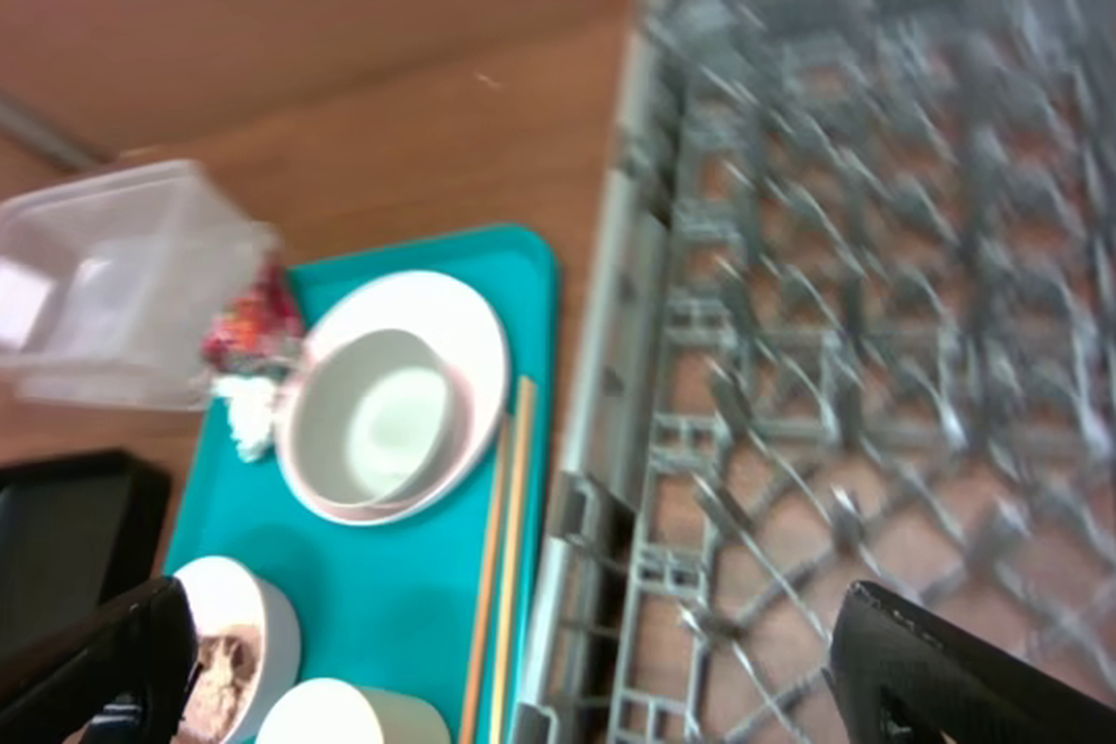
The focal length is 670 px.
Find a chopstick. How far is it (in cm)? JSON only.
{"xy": [501, 463], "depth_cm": 42.2}
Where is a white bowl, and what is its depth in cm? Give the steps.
Location: (373, 412)
Endpoints: (296, 476), (447, 375)
Size in the image = sqrt((447 - 296)^2 + (476 - 375)^2) = 182 px
True size ≈ 11.9 cm
Depth = focal length * true size / size in the image = 670 * 11.9 / 182 = 43.8 cm
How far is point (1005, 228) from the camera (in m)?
0.33
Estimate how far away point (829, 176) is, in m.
0.39
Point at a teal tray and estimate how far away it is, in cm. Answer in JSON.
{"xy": [381, 581], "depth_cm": 43.2}
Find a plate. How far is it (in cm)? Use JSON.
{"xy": [422, 302], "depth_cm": 48.7}
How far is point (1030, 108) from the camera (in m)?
0.34
